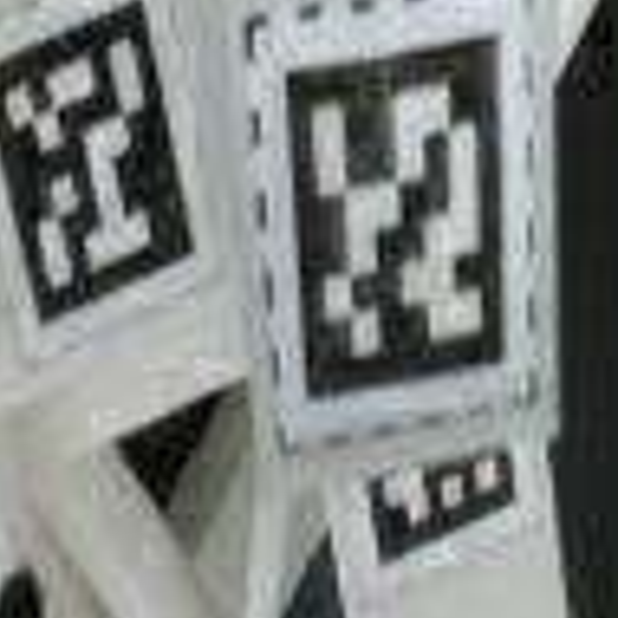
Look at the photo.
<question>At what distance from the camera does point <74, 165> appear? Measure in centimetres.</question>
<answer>12.9 cm</answer>
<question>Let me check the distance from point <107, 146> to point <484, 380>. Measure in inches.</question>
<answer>2.0 in</answer>
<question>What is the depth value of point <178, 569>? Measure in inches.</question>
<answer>6.5 in</answer>
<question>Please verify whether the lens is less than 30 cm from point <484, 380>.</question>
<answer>Yep</answer>
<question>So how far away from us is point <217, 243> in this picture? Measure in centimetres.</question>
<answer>13.2 cm</answer>
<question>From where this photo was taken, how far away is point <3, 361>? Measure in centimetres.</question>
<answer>13.5 cm</answer>
